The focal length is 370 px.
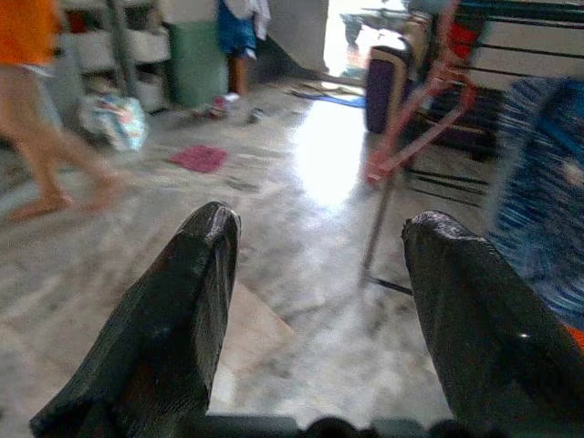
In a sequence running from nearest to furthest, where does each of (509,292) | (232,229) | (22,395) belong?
(509,292)
(232,229)
(22,395)

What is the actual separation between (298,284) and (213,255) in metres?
1.09

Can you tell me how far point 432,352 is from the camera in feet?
0.27

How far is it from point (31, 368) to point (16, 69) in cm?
76.9

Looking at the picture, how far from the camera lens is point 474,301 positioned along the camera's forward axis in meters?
0.06

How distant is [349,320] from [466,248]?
3.320 ft

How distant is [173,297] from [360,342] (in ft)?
3.27

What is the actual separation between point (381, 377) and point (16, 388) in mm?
853

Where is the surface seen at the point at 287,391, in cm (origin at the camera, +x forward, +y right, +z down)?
(86.7, -0.8, 40.8)

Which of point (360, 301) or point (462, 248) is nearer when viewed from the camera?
point (462, 248)

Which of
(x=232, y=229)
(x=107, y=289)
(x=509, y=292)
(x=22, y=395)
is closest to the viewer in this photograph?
(x=509, y=292)

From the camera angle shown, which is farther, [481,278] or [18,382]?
[18,382]

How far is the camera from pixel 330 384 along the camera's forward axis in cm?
88.6

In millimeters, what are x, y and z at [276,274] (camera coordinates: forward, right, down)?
(1173, -49, 179)

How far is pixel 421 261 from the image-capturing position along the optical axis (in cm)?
9.0

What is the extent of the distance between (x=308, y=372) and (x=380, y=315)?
0.28 meters

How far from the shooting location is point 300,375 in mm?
901

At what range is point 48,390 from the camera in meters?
0.85

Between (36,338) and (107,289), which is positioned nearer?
(36,338)

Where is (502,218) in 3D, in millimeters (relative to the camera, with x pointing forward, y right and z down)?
(550, 314, 2)

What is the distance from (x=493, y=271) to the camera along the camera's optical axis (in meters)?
0.07

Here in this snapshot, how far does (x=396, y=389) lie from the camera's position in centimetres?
88.5

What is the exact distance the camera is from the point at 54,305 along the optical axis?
40.65 inches
